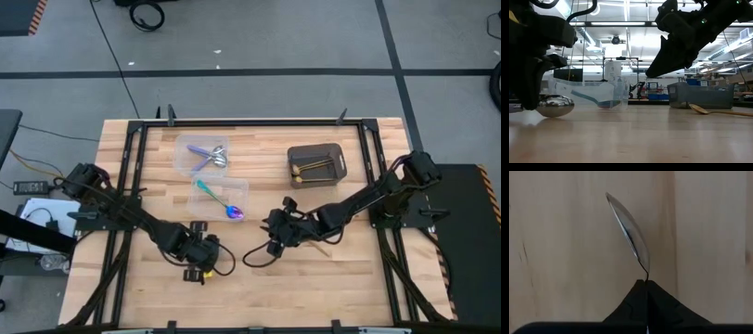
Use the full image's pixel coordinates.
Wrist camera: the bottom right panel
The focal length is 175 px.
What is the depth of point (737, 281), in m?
0.12
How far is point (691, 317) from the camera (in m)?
0.06
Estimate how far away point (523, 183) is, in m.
0.12
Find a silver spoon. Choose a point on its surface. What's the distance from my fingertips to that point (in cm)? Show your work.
Where the fingertips would meet: pixel (648, 290), depth: about 11.0 cm
Silver spoon: pixel (630, 231), depth: about 11.0 cm
Ahead = object depth - fingertip depth = 11.0 - 11.0 = 0.0 cm
Right of the fingertips: about -1.1 cm
Down from the fingertips: about -3.7 cm
Distance = sqrt(ahead^2 + right^2 + down^2) = sqrt(0.0^2 + (-1.1)^2 + (-3.7)^2) = 3.9 cm
